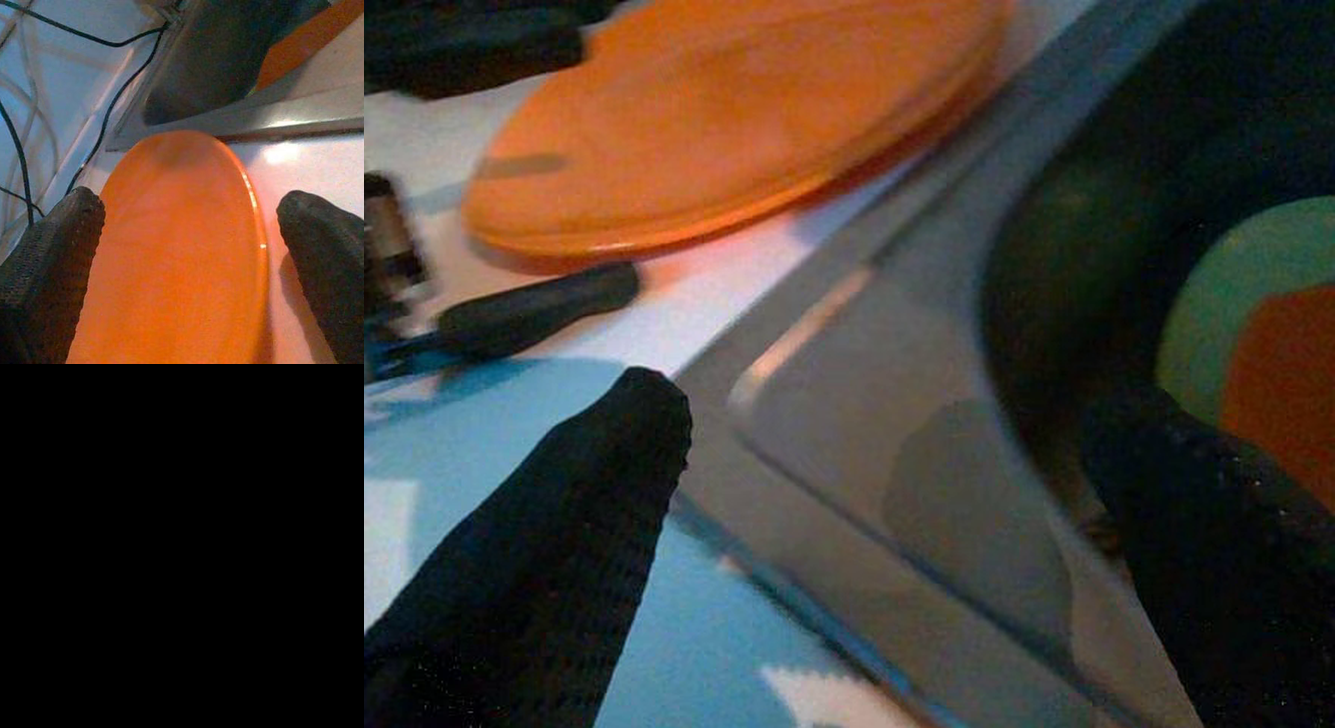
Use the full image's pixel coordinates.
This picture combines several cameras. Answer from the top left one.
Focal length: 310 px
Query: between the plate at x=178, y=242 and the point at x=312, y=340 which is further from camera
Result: The plate at x=178, y=242
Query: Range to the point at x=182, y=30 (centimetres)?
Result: ~45.7 cm
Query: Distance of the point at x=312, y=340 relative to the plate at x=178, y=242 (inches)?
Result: ~3.6 in
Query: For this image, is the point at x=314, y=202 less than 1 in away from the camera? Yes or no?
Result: No
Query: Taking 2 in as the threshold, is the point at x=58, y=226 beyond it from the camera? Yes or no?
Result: Yes
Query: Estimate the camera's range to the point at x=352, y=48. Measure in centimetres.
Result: ~15.0 cm
